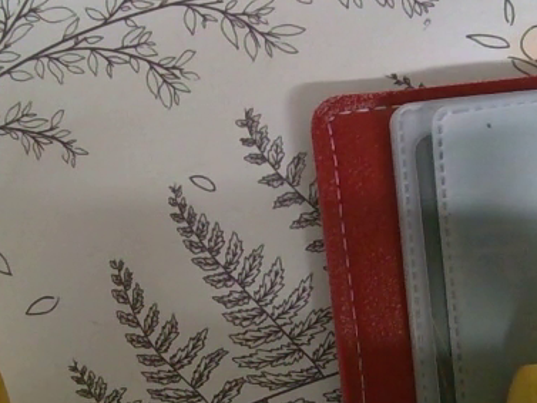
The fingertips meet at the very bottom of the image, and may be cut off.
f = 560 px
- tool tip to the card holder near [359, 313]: 18 mm
